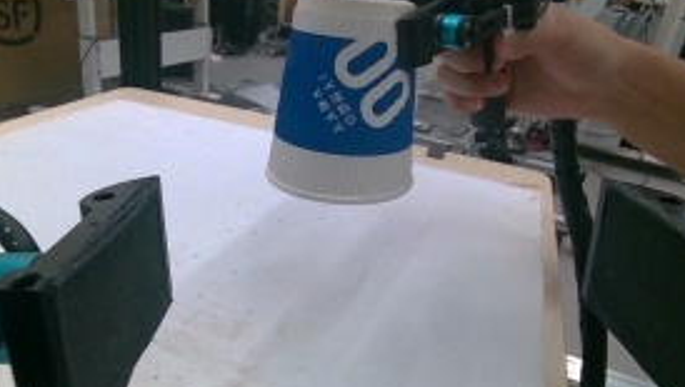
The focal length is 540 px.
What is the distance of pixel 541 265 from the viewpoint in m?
0.414

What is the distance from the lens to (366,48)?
0.782ft

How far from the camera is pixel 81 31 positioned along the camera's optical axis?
2129 mm

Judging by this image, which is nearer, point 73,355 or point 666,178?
point 73,355

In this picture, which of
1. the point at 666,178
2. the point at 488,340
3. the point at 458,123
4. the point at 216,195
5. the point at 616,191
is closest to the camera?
the point at 616,191

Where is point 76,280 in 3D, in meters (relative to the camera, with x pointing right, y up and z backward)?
(-0.032, -0.010, -0.063)

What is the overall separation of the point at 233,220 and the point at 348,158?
0.189 metres

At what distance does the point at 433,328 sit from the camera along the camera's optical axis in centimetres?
32.4

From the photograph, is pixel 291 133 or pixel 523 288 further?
pixel 523 288

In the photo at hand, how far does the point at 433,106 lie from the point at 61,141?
3091 mm

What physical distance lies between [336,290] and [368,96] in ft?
0.488

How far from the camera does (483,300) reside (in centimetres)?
35.8

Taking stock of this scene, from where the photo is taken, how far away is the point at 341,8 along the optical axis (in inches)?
9.31

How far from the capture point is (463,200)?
20.23 inches

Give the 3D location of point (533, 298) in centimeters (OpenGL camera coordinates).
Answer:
(12.9, -7.1, -36.7)

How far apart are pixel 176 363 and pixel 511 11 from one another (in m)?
0.238

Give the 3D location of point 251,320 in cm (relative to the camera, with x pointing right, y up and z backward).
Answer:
(-5.2, -7.3, -30.9)

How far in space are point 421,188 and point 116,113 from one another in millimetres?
376

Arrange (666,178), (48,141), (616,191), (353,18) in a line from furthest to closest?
(666,178), (48,141), (353,18), (616,191)

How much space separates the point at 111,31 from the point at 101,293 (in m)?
2.500

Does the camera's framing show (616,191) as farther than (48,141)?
No

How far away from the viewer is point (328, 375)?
27.5 centimetres

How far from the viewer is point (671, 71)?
33.5cm
